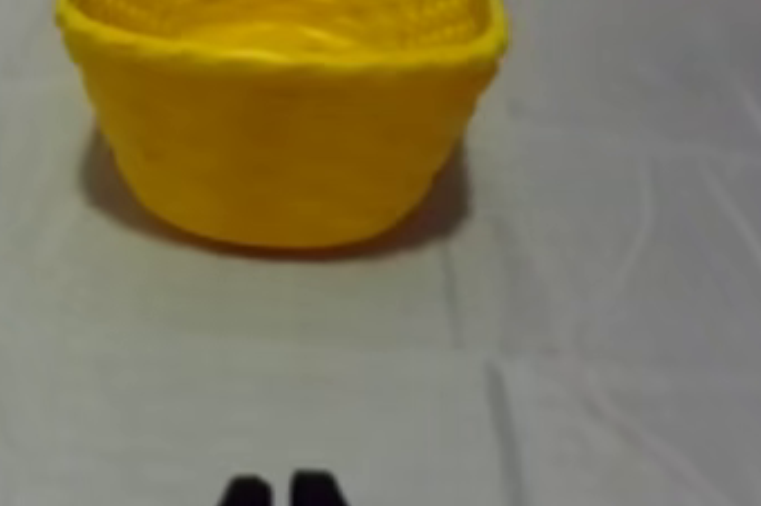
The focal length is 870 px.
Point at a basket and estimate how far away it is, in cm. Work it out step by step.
Location: (287, 142)
Endpoints: (86, 85), (486, 85)
Span in pixels = 486 - 86 = 400 px
True span: about 15.4 cm
Distance = focal length * true span / span in pixels = 870 * 15.4 / 400 = 33.5 cm
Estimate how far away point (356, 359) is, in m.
0.341
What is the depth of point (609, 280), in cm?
39.0
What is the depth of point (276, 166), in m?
0.327
